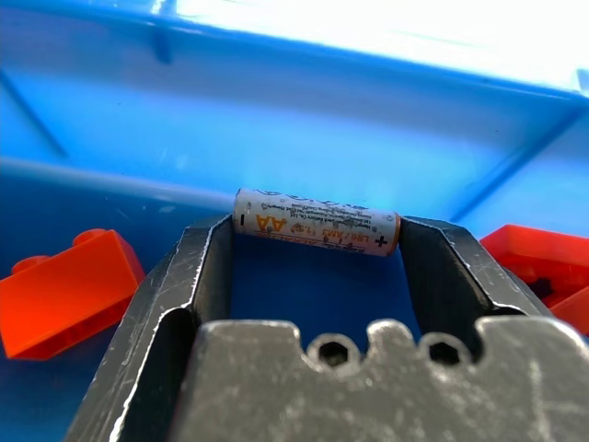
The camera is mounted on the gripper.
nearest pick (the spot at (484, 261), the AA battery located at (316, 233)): The spot at (484, 261)
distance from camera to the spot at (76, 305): 8 centimeters
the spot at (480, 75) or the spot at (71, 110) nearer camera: The spot at (480, 75)
